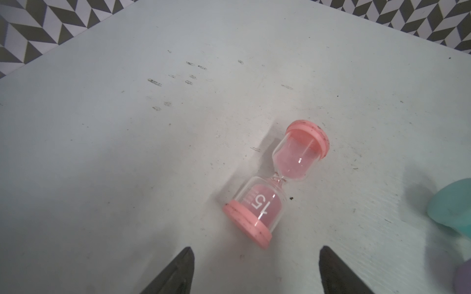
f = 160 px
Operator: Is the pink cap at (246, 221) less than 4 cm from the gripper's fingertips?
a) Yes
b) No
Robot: a) Yes
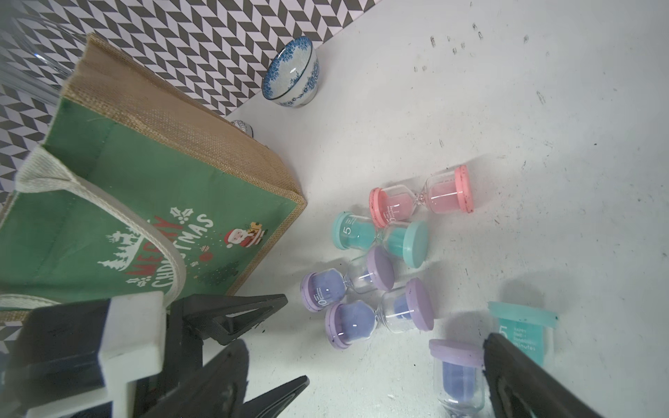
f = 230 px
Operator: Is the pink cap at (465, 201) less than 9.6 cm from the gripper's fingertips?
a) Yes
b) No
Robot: b) No
